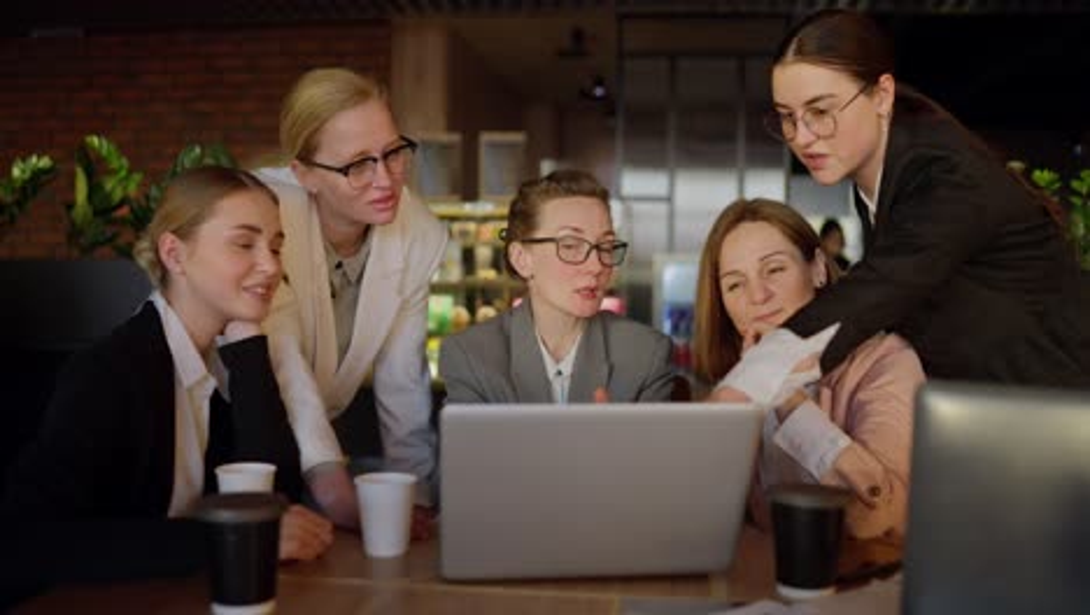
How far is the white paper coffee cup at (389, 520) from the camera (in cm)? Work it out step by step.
Edges: (385, 471), (385, 558)
Physical size ≈ 11.6 cm
Size in pixels = 558 − 471 = 87 px
Focal length ≈ 1030 px
Distance from the camera = focal length × physical size ÷ size in pixels = 1030 × 11.6 ÷ 87 = 137.3 cm
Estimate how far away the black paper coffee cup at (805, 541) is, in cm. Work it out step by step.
Edges: (806, 483), (806, 600)
Physical size ≈ 12.9 cm
Size in pixels = 600 − 483 = 117 px
Distance from the camera = focal length × physical size ÷ size in pixels = 1030 × 12.9 ÷ 117 = 113.6 cm
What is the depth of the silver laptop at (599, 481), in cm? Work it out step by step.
Edges: (441, 494), (749, 489)
Physical size ≈ 34.0 cm
Size in pixels = √((749 − 441)² + (494 − 489)²) = 308 px
Distance from the camera = focal length × physical size ÷ size in pixels = 1030 × 34.0 ÷ 308 = 113.7 cm
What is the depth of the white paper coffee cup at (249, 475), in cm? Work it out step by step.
Edges: (216, 476), (275, 476)
Physical size ≈ 7.4 cm
Size in pixels = 275 − 216 = 59 px
Distance from the camera = focal length × physical size ÷ size in pixels = 1030 × 7.4 ÷ 59 = 129.2 cm
